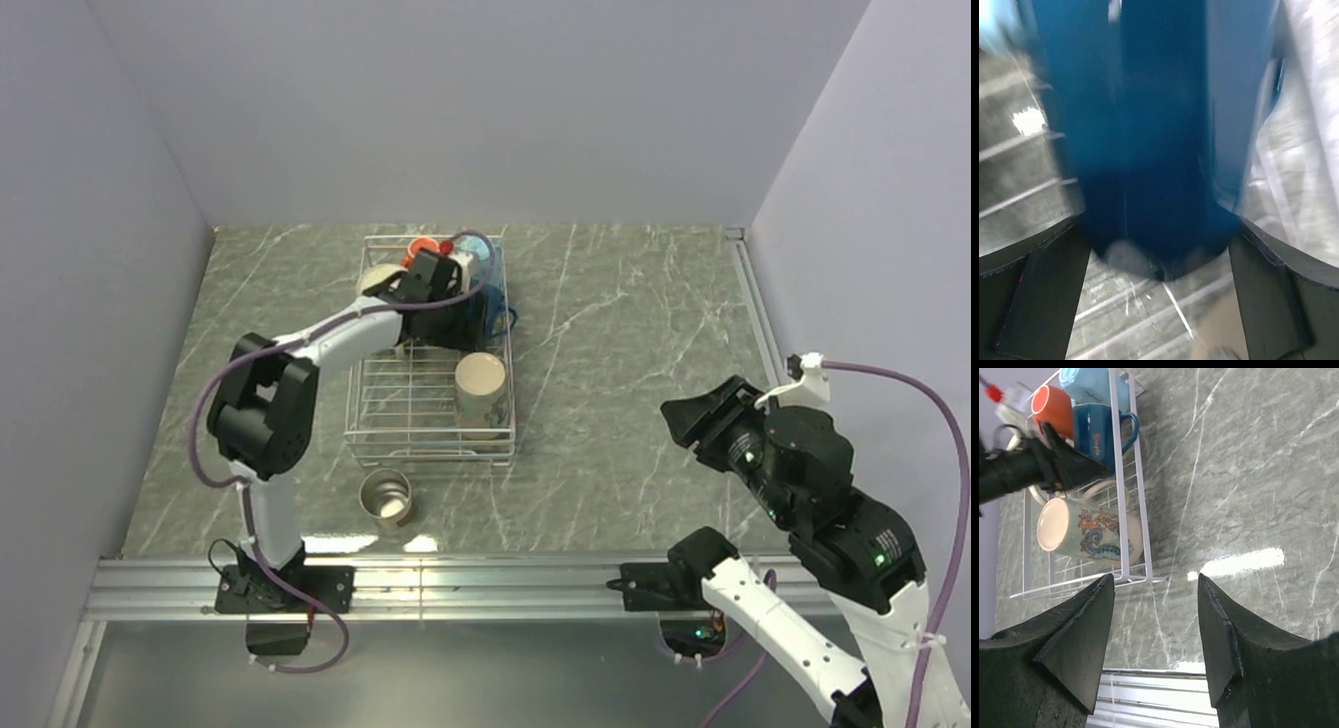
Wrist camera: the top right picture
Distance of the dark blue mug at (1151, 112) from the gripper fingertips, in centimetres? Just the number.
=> 6
